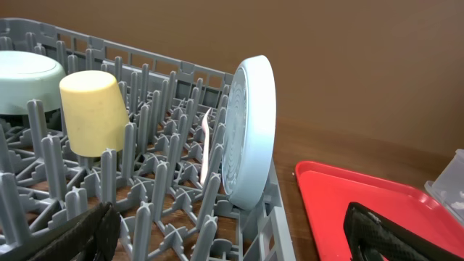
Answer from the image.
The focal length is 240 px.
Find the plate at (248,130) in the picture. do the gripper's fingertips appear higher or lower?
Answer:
The gripper's fingertips are lower in the picture.
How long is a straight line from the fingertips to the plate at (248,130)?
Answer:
11.8 cm, roughly.
